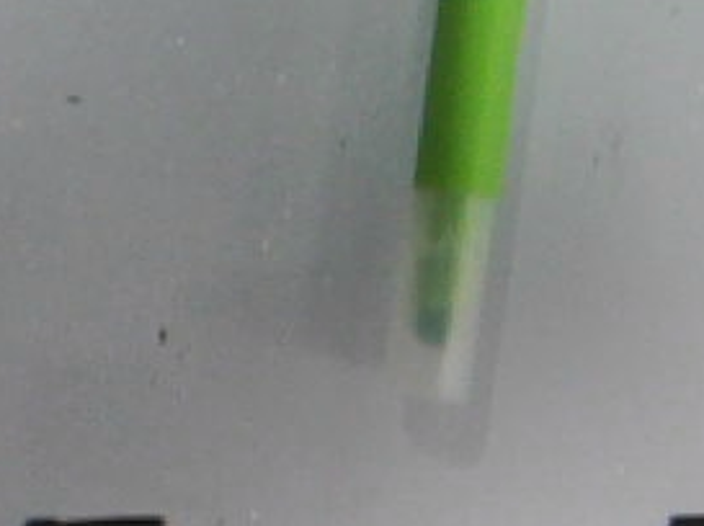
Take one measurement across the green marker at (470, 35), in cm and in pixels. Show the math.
True size ≈ 1.6 cm
Edges: (434, 31), (521, 42)
Size in the image = √((521 - 434)² + (42 - 31)²) = 88 px
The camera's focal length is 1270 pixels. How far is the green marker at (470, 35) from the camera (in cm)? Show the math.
Depth = focal length × true size / size in the image = 1270 × 1.6 / 88 = 23.1 cm
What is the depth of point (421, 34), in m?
0.230
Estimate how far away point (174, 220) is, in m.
0.229
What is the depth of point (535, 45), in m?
0.230
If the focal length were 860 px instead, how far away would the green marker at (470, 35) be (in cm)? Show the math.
Depth = focal length × true size / size in the image = 860 × 1.6 / 88 = 15.6 cm
